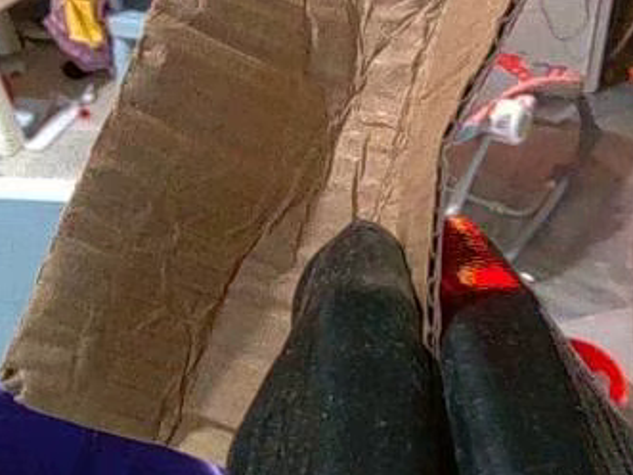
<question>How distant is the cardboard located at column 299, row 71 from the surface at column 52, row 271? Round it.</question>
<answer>about 0.06 metres</answer>
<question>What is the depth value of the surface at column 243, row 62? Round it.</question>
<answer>about 0.15 metres</answer>
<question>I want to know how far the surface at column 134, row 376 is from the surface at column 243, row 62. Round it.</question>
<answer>about 0.06 metres</answer>
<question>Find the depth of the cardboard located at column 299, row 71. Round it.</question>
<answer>about 0.15 metres</answer>
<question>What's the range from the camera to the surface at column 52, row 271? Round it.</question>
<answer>about 0.14 metres</answer>
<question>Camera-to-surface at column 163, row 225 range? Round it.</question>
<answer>about 0.14 metres</answer>
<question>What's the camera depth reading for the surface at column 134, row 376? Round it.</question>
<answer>about 0.14 metres</answer>
